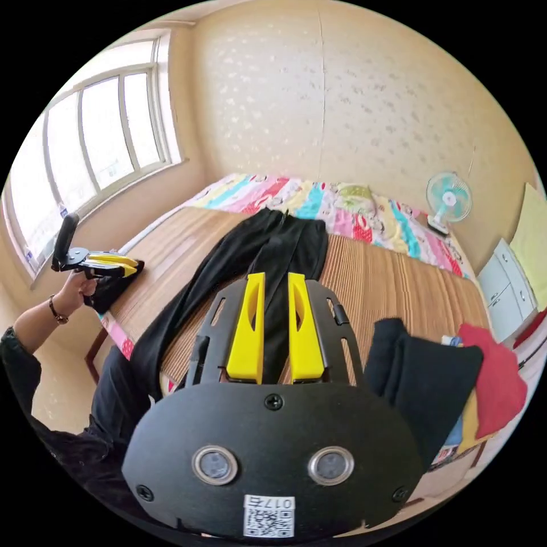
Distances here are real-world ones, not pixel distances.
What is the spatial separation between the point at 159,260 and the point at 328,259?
745mm

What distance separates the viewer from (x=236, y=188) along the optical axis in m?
1.186

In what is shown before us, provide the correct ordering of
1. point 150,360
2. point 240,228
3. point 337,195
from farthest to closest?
point 337,195
point 240,228
point 150,360

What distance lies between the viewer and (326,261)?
0.605m

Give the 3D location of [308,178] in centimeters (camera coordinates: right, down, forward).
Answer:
(31.7, -91.5, 127.5)

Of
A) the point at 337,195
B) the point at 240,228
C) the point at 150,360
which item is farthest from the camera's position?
the point at 337,195

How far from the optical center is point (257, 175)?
55.19 inches

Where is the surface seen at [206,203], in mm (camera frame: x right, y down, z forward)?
(-482, -543, 1013)

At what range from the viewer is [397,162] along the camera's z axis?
2.769 ft

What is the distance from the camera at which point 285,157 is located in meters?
1.200

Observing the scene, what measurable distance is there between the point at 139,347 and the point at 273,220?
74.7 centimetres

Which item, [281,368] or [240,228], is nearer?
[281,368]

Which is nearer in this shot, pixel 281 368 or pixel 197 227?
pixel 281 368

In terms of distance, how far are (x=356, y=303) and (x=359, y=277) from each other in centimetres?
12.2

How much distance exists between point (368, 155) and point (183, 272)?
1.517 meters

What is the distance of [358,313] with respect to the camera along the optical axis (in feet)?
1.475

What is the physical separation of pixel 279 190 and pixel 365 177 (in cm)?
75.5

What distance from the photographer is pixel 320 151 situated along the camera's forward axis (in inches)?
41.78

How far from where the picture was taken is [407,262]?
59.5cm

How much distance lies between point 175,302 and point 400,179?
1705 millimetres

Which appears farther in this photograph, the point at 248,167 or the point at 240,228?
the point at 248,167

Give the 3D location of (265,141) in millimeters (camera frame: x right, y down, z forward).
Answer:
(-78, -1251, 1141)

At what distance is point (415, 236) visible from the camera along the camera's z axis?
2.491 feet
